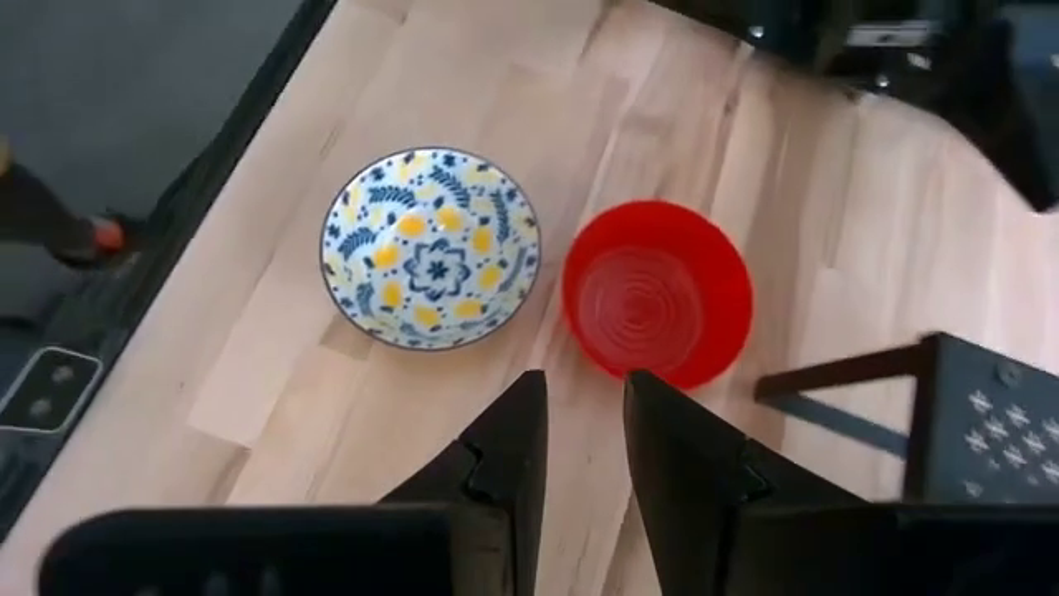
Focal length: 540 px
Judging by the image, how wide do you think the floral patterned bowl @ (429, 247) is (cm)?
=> Close to 12.0 centimetres.
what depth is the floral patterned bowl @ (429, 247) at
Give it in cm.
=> 34.6 centimetres from the camera.
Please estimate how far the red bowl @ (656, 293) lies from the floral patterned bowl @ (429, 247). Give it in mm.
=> Just about 154 millimetres.
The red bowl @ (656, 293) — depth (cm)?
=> The camera is 36.4 centimetres from the red bowl @ (656, 293).
